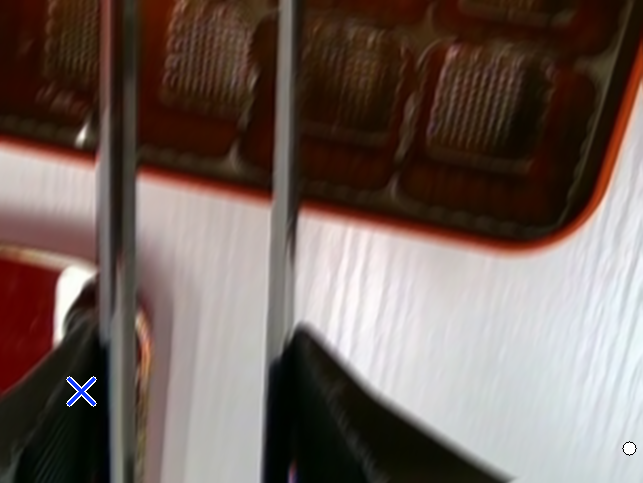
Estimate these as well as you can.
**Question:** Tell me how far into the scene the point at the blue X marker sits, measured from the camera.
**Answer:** 11 centimeters or so.

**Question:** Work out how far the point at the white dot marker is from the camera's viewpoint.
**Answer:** Estimated at 28 centimeters.

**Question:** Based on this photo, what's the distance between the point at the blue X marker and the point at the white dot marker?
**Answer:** 22 centimeters

